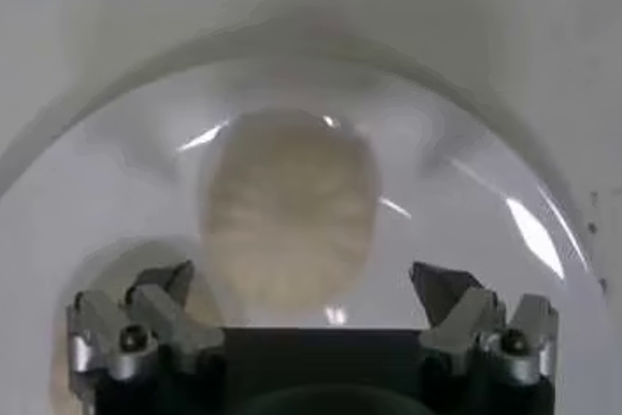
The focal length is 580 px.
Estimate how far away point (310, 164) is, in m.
0.27
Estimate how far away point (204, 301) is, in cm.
26.4
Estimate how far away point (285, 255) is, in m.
0.27
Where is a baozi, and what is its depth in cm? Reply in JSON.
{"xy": [289, 208], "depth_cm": 26.9}
